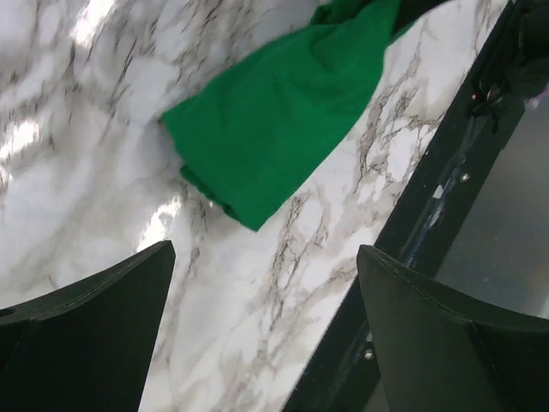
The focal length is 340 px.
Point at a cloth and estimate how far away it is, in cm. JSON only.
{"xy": [262, 126], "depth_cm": 20.3}
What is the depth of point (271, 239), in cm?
28.8
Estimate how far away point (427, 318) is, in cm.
7.9
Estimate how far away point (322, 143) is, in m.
0.223
